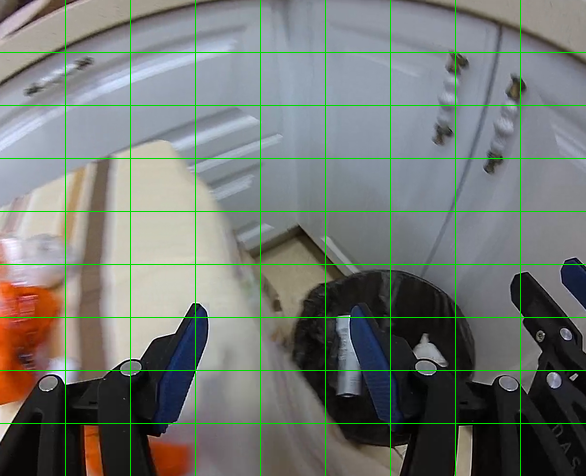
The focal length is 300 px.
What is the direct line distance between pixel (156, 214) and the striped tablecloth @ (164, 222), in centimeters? Looks like 1.6 centimeters.
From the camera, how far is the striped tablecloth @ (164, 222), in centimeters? The depth is 23.2 centimeters.
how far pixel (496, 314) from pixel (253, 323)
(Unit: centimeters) Close to 39.3 centimeters.
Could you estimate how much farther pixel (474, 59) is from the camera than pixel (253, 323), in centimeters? 4.9 centimeters behind.
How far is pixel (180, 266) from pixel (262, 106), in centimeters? I'd say 48.8 centimeters.
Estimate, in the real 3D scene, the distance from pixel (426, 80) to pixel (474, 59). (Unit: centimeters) It's about 8.2 centimeters.
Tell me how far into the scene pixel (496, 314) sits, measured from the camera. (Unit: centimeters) Roughly 37.3 centimeters.
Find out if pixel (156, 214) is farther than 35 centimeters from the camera no
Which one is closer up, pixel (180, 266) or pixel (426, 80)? Pixel (180, 266) is closer.
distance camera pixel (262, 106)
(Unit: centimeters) I'd estimate 58.6 centimeters.
